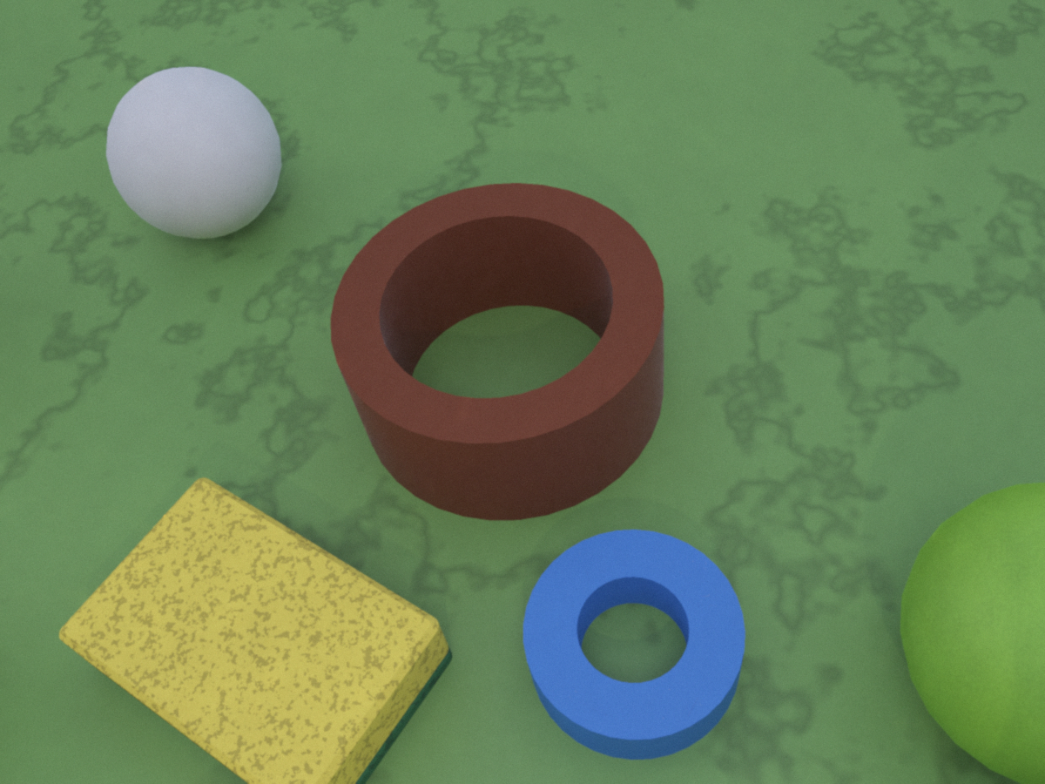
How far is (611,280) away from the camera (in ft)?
1.095

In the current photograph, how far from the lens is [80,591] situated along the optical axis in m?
0.344

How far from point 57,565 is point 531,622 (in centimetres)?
16.8

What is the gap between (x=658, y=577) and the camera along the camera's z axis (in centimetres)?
30.4

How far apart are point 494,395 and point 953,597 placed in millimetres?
174

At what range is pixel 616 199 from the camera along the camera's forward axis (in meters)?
0.421

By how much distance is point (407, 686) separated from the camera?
0.962ft

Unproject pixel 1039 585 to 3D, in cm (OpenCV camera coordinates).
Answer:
(11.9, 4.5, 23.8)

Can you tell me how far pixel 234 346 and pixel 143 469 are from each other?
0.059 metres

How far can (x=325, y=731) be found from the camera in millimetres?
280

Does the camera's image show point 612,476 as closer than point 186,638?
No

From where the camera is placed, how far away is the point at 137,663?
0.977 ft

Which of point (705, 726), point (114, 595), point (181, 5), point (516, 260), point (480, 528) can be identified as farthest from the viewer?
point (181, 5)

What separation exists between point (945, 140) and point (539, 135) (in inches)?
6.57

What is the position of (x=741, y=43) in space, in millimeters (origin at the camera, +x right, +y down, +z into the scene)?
(99, -158, 469)

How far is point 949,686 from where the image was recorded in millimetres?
251

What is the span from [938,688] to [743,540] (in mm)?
85

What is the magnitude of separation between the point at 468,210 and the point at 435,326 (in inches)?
1.90

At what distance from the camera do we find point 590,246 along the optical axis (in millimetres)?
343

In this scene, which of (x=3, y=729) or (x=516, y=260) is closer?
(x=3, y=729)

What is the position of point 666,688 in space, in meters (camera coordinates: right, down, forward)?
(0.040, 0.082, 0.285)

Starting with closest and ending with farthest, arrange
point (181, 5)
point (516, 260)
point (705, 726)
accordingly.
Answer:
point (705, 726) < point (516, 260) < point (181, 5)

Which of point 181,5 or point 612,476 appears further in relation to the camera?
point 181,5
